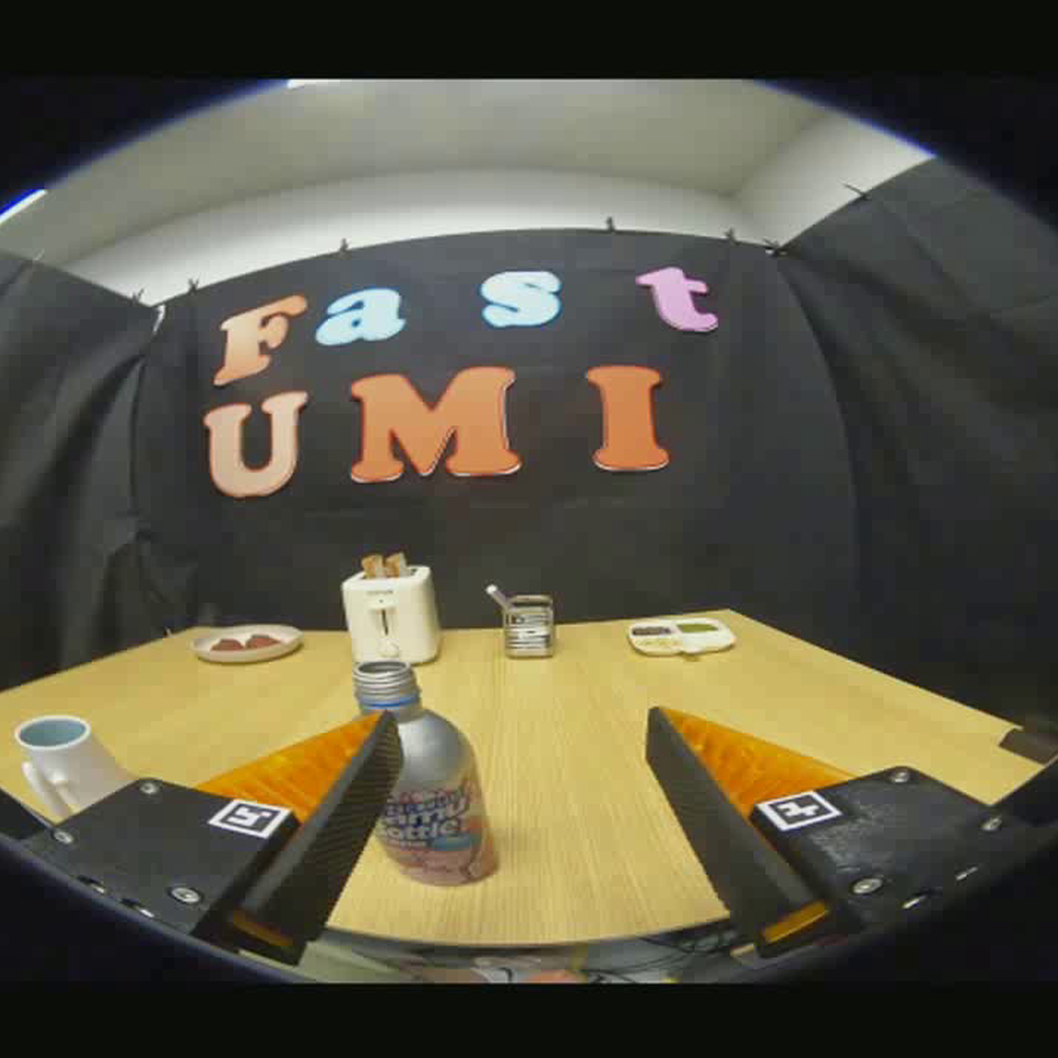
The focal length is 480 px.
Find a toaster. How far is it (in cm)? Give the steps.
Location: (389, 613)
Edge pixels: (346, 623), (437, 611)
Size in the image = sqrt((437 - 346)^2 + (623 - 611)^2) = 92 px
Actual size ≈ 13.4 cm
Depth = focal length * actual size / size in the image = 480 * 13.4 / 92 = 69.9 cm
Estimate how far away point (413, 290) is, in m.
0.91
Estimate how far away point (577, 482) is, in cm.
89.6
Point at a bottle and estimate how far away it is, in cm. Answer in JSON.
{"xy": [432, 798], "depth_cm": 18.1}
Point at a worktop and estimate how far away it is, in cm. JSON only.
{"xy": [584, 739], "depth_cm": 40.3}
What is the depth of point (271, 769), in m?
0.10
